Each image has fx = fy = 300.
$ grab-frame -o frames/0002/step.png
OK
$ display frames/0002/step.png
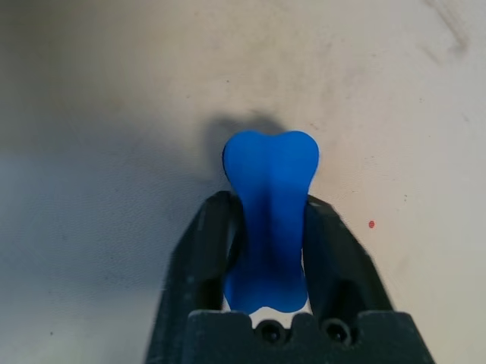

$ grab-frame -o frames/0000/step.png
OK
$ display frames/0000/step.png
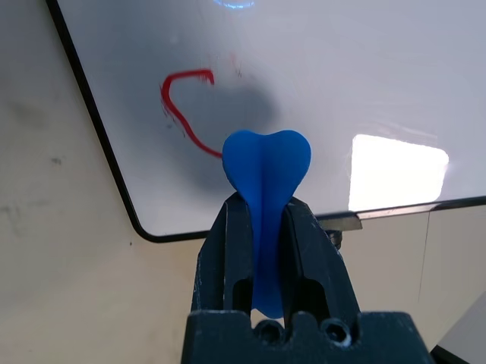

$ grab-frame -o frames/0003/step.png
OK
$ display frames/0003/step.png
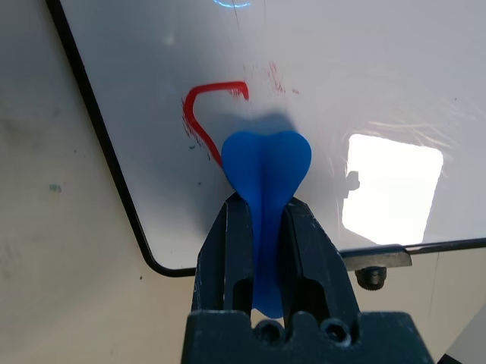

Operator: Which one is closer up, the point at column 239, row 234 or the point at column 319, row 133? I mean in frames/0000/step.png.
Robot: point at column 239, row 234
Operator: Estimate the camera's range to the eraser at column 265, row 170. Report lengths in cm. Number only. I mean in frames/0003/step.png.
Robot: 11.0
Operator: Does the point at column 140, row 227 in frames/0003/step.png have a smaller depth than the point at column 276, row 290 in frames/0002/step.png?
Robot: no
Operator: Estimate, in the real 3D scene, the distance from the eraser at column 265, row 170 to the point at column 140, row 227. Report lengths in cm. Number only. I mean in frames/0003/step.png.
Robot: 7.0
